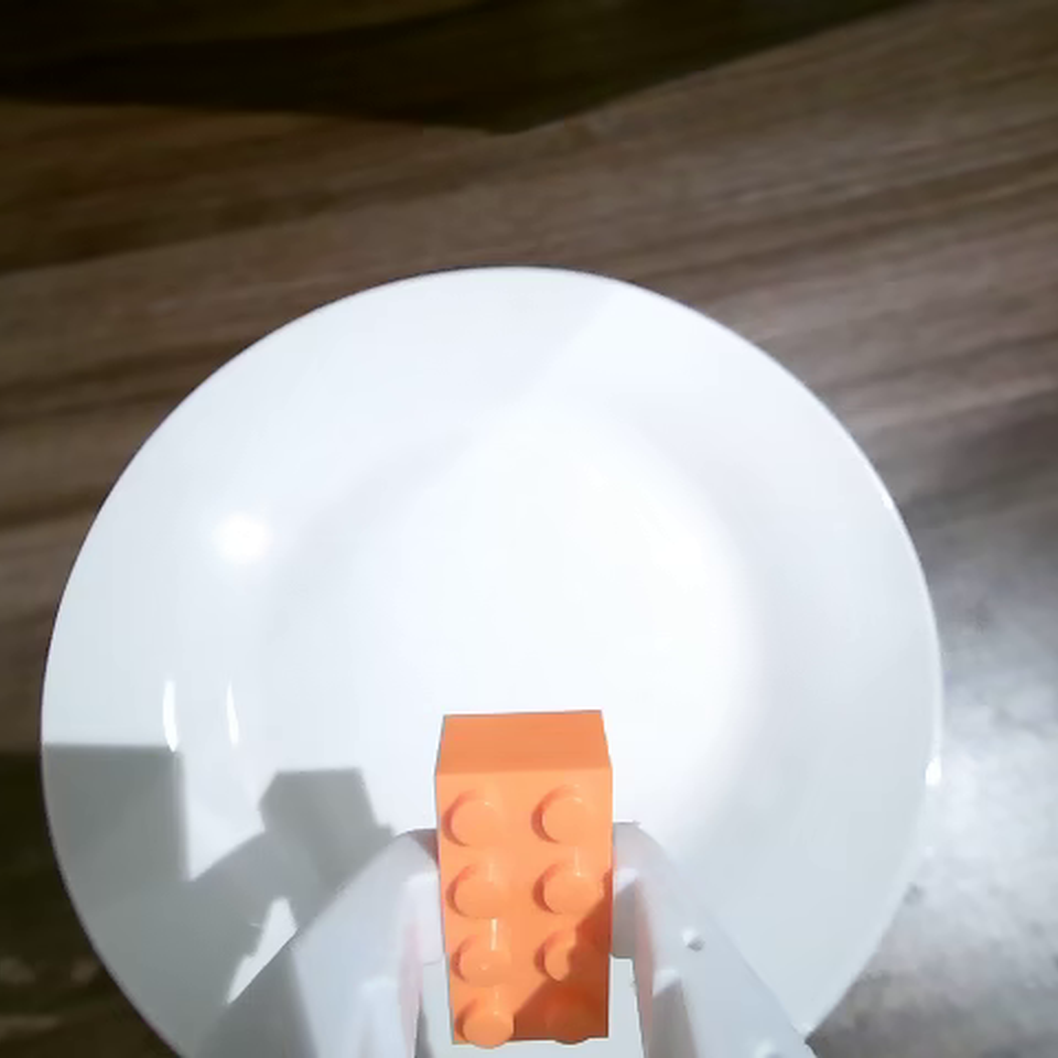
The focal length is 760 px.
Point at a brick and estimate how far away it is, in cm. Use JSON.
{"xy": [521, 873], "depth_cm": 7.8}
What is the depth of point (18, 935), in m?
0.143
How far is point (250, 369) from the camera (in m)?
0.164
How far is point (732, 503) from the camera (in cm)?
16.3
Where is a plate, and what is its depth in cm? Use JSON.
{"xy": [322, 552], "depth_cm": 16.4}
